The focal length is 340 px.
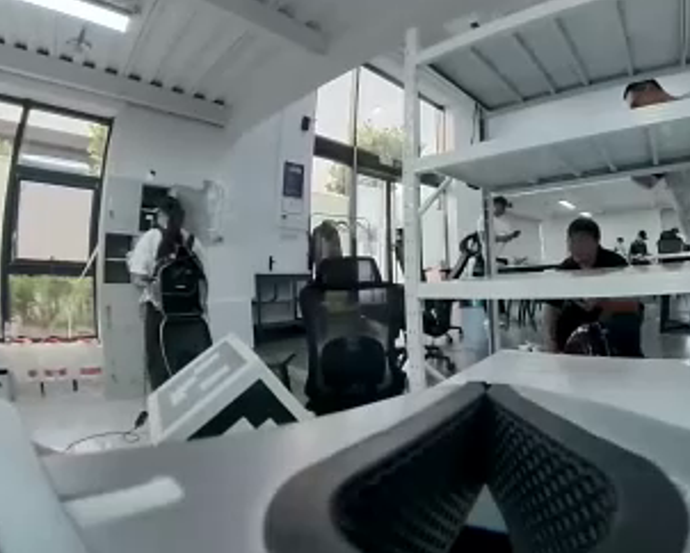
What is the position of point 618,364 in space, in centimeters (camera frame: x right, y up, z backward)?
(95.8, -37.1, -100.6)

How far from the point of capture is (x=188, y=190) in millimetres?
3584

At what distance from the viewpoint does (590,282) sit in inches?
27.07

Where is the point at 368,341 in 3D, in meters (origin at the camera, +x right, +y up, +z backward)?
(0.110, -0.323, -1.773)

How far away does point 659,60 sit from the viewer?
76.3cm

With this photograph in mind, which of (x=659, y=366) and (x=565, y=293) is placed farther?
(x=659, y=366)

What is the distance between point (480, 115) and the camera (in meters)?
1.430

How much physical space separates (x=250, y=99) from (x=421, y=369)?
10.996 feet

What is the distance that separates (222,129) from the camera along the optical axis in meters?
3.925

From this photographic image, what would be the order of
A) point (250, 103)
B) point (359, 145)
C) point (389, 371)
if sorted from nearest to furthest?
1. point (389, 371)
2. point (250, 103)
3. point (359, 145)

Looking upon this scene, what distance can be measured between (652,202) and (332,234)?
19.780 feet

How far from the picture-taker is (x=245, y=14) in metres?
2.019

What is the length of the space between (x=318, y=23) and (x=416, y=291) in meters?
2.236

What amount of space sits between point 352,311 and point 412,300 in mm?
693

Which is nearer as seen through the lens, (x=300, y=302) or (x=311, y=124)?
(x=300, y=302)

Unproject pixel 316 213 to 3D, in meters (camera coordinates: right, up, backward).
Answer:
(-0.400, 0.832, -4.817)

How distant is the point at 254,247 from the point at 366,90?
10.009 feet

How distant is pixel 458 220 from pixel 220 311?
4.404 m

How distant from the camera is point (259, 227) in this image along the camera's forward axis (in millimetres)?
4264

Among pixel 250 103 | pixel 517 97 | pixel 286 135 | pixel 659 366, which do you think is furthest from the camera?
pixel 286 135

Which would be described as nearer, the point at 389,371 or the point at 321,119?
the point at 389,371

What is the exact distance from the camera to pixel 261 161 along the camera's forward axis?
166.26 inches

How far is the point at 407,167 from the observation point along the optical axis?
43.62 inches
